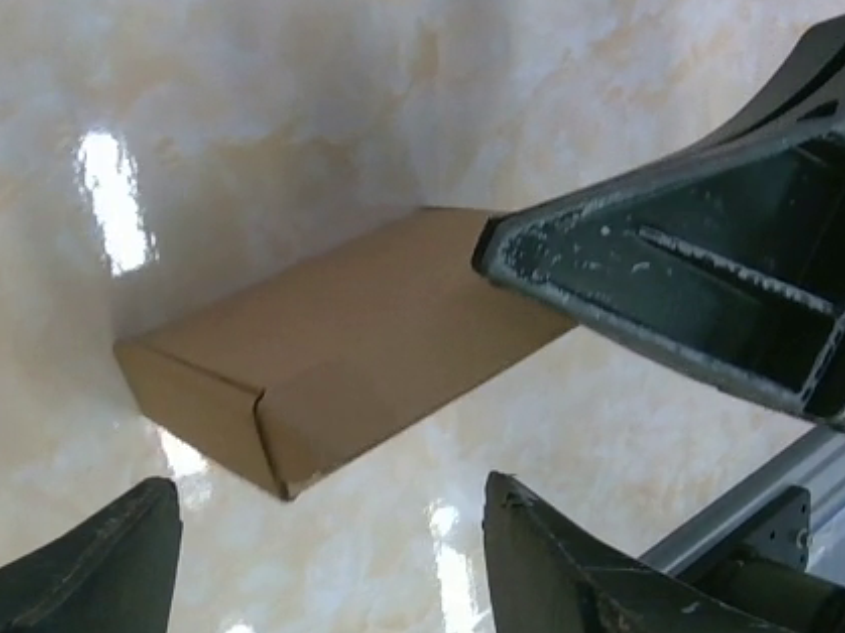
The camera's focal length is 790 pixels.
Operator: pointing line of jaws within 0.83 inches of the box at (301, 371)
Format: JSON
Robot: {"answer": true}
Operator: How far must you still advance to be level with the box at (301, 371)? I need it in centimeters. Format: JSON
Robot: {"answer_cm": 3.8}
